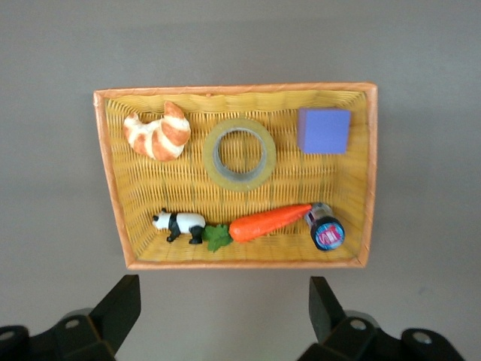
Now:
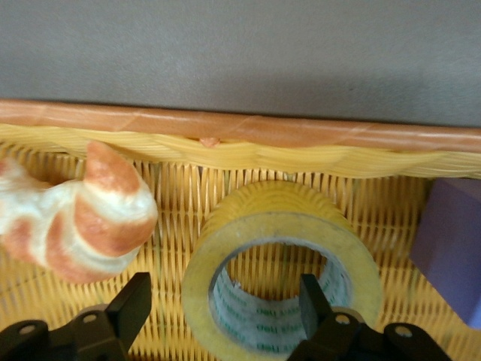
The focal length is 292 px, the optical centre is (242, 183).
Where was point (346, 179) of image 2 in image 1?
[264, 112]
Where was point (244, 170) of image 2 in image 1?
[223, 113]
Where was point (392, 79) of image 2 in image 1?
[276, 71]
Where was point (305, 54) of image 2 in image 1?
[242, 65]
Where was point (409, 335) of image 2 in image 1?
on the gripper
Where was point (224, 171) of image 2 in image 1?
[215, 114]
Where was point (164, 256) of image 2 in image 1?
[193, 156]
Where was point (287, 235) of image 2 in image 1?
[238, 127]
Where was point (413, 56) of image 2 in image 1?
[282, 62]
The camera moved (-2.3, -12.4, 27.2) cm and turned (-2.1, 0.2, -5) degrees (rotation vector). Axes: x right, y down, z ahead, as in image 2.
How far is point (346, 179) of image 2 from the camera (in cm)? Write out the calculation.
Same point in image 1: (264, 112)
Lens distortion: small
Corrected for the turn = (264, 112) rotated by (2.1, -0.2, 5) degrees = (270, 103)
Disparity in x = 270 - 346 = -76 px
Pixels from centre = 270 - 242 = 28 px
Depth = (focal length · move right - pixels from centre · move ahead) / disparity = (292 · (-2.3) - 28 · 27.2) / (-76) = (-671.6 - 761.6) / (-76) = -1433.2 / (-76) = 18.9 cm
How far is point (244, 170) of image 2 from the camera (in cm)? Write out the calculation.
Same point in image 1: (223, 113)
Lens distortion: small
Corrected for the turn = (223, 113) rotated by (2.1, -0.2, 5) degrees = (228, 100)
Disparity in y = 100 - 170 = -70 px
Pixels from centre = 100 - 183 = -83 px
Depth = (focal length · move down - pixels from centre · move ahead) / disparity = (292 · (-12.4) - (-83) · 27.2) / (-70) = (-3620.8 - (-2257.6)) / (-70) = -1363.2 / (-70) = 19.5 cm
